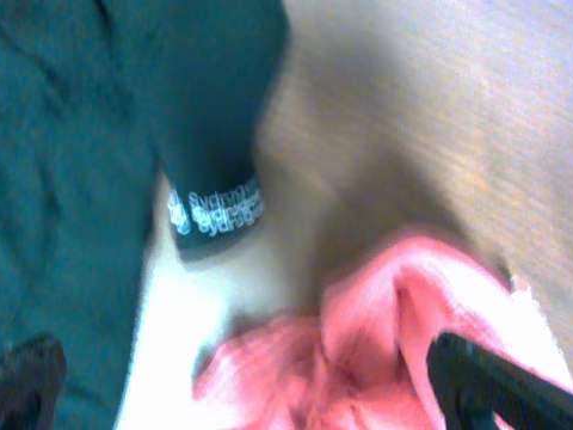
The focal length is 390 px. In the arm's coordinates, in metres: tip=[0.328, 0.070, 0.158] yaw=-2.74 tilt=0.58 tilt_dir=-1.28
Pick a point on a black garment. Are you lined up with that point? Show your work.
Black garment: pixel (92, 91)
Spot straight below the gripper: (227, 295)
Offset right in the picture ≈ -0.090 m
Offset up in the picture ≈ 0.131 m
Picture right, in the arm's axes = (cos(yaw), sin(yaw)) = (cos(-2.74), sin(-2.74)) = (-0.920, -0.391)
Picture up, in the arm's axes = (-sin(yaw), cos(yaw)) = (0.391, -0.920)
Move = offset right × picture right + offset up × picture up = -0.090 × (-0.920, -0.391) + 0.131 × (0.391, -0.920) = (0.134, -0.085) m
Goal = tip + move = (0.328, 0.070) + (0.134, -0.085) = (0.462, -0.015) m
Distance to move = √(0.134² + (-0.085)²) = 0.159 m
Lined up (within 0.02 m)? 0.159 ≥ 0.02, so no
